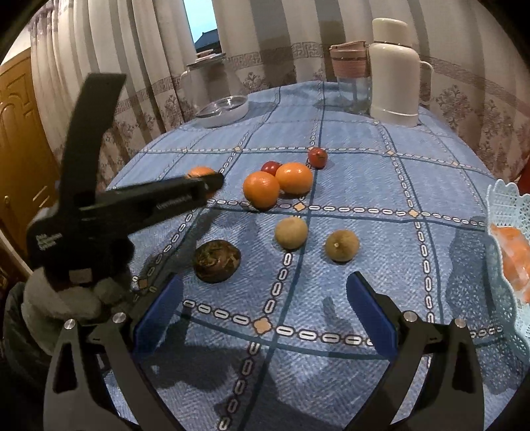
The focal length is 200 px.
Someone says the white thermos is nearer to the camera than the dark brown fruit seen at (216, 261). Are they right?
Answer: no
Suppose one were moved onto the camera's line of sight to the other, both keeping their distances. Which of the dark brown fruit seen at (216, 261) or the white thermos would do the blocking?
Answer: the dark brown fruit
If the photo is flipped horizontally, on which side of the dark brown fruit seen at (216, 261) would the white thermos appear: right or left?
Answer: left
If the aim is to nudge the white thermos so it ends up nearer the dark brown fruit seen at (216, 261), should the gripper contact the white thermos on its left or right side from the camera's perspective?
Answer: right
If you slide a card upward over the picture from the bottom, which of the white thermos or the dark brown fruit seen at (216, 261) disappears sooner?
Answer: the dark brown fruit
